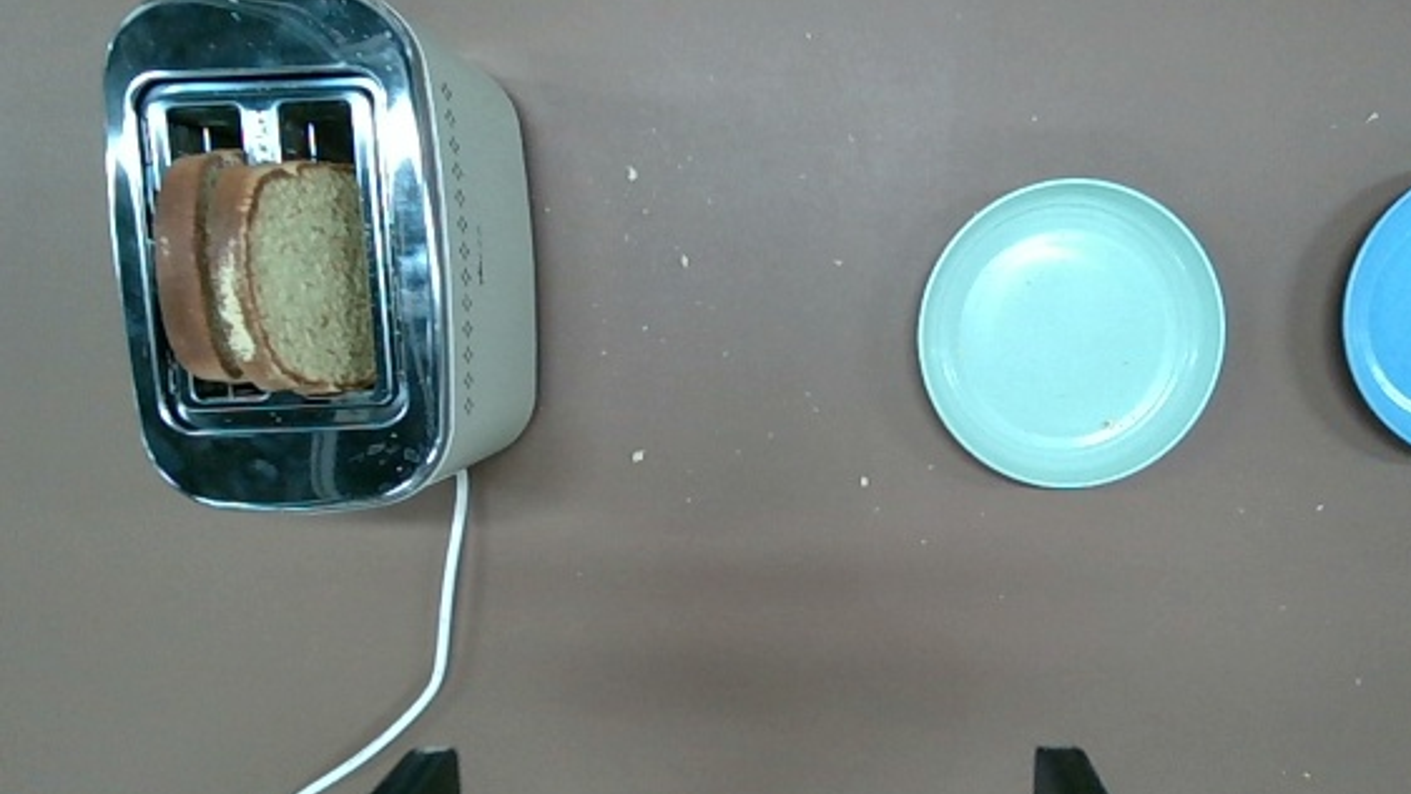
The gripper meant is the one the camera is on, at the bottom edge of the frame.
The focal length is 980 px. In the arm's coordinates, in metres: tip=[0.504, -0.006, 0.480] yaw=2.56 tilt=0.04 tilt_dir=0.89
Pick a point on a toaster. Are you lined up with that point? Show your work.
Toaster: at (259, 64)
Where the gripper would land: (799, 399)
Gap right in the image ≈ -0.242 m
Gap up in the image ≈ 0.184 m
Image right, in the arm's axes = (cos(yaw), sin(yaw)) = (cos(2.56), sin(2.56)) = (-0.836, 0.549)
Image up, in the arm's axes = (-sin(yaw), cos(yaw)) = (-0.549, -0.836)
Move = gap right × image right + gap up × image up = -0.242 × (-0.836, 0.549) + 0.184 × (-0.549, -0.836) = (0.101, -0.287) m
Goal = tip + move = (0.504, -0.006) + (0.101, -0.287) = (0.605, -0.293) m
Length of the move = √(0.101² + (-0.287)²) = 0.304 m
Lined up (within 0.02 m)? 0.304 ≥ 0.02, so no
